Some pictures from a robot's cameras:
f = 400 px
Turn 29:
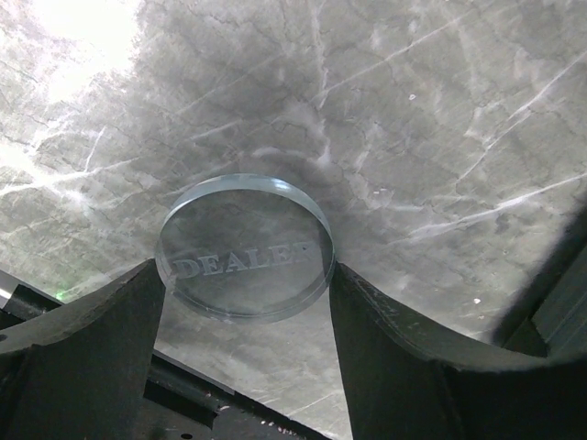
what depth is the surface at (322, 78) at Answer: 112 mm
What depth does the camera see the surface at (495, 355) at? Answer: 67 mm
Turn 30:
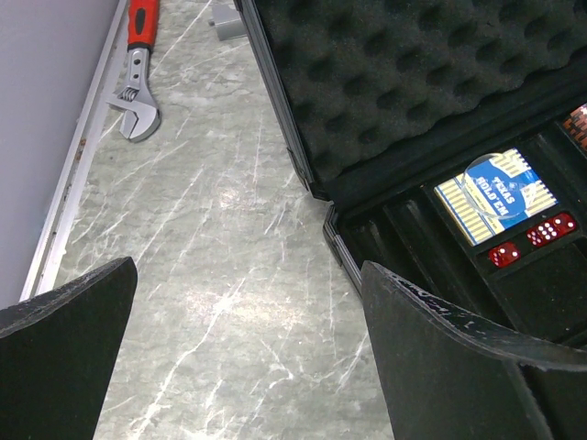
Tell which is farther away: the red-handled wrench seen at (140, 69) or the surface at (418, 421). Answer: The red-handled wrench seen at (140, 69)
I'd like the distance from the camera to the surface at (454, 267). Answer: 379 mm
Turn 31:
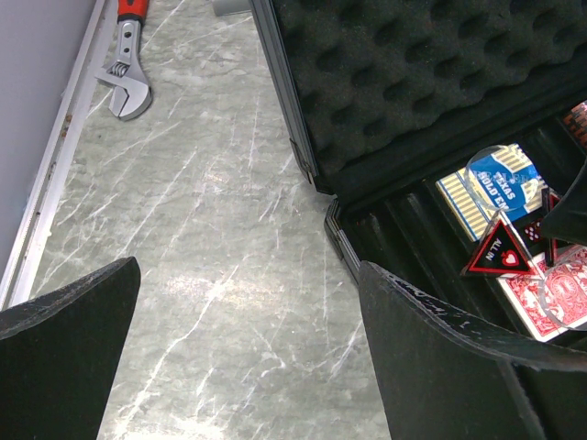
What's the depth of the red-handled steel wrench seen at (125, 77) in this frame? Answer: 431 mm
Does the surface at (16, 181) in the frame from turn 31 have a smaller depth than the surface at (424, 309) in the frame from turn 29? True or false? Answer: False
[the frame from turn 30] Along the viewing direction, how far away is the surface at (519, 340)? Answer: 80 mm
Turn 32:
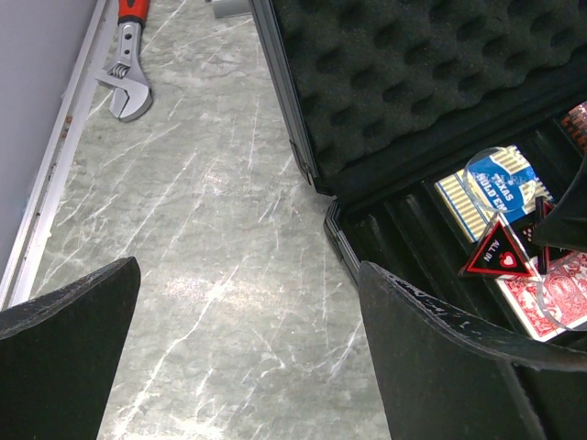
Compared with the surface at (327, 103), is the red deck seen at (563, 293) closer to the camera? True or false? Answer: False
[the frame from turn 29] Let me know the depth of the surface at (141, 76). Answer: 108 mm
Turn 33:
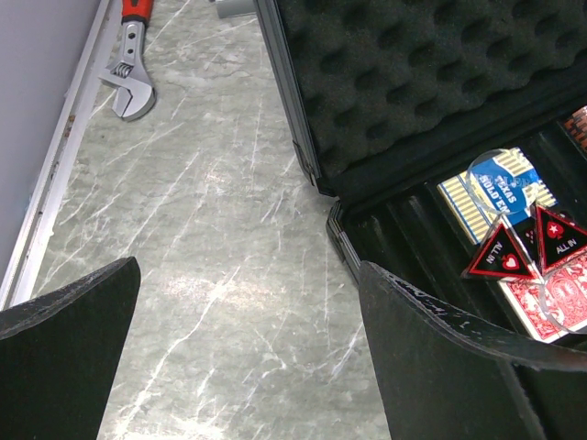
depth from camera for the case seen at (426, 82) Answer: 343 mm
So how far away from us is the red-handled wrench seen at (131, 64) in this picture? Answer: 436 mm
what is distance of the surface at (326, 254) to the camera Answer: 396 mm
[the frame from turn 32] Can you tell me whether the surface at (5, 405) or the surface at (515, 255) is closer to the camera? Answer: The surface at (5, 405)
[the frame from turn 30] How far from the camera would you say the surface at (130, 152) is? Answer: 441 mm
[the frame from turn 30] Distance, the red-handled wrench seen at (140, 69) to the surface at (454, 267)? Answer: 408 mm
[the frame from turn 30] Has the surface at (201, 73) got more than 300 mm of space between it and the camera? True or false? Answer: True
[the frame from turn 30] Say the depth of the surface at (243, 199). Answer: 421 mm
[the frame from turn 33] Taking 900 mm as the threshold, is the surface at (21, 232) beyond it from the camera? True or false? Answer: False
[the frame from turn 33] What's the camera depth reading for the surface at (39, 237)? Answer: 393 mm
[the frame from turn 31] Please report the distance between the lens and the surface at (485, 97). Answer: 379 mm
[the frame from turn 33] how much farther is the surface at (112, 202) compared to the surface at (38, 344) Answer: 323 mm
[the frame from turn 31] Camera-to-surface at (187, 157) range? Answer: 416 mm
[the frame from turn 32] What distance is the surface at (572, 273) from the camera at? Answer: 369 mm
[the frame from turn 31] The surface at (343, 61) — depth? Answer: 305 mm
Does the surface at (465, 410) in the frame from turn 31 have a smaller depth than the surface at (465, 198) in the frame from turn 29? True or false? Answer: True
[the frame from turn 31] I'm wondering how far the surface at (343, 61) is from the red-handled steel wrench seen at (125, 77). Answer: 263 mm
